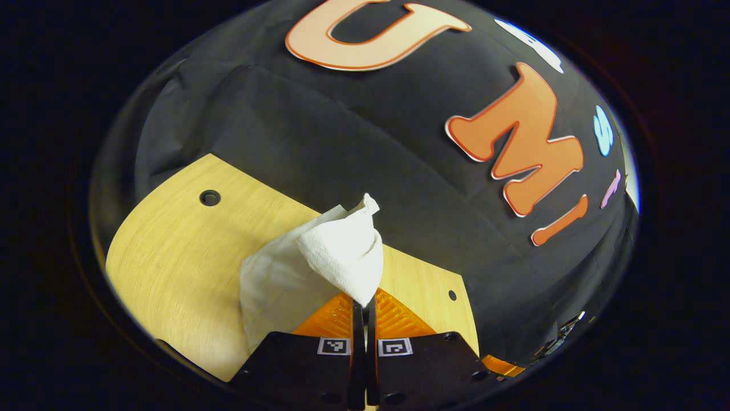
What distance is there between pixel column 416, row 152 and pixel column 398, row 95, in centimetres?

13.7 centimeters

How far into the scene is pixel column 247, row 183, counting from the camera, in centimetres?

43.9 centimeters

Depth of pixel column 398, row 95 from the viewer, in centimetres?

26.9 centimeters

What's the camera depth reading for pixel column 489, row 199, in centimetres?

38.6 centimeters

